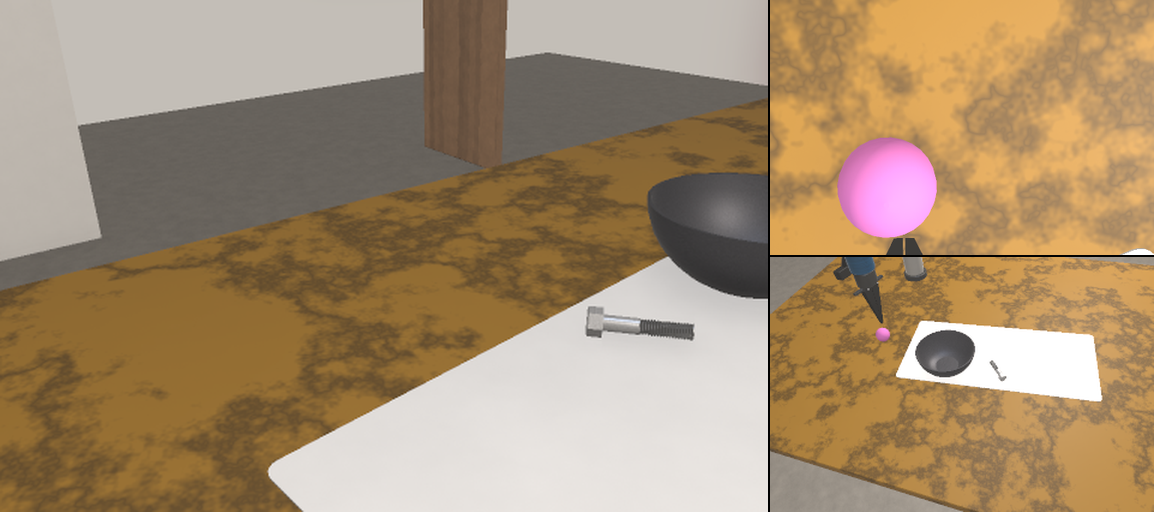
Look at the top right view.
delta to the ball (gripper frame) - 0 in left, 1 in up, 1 in forward
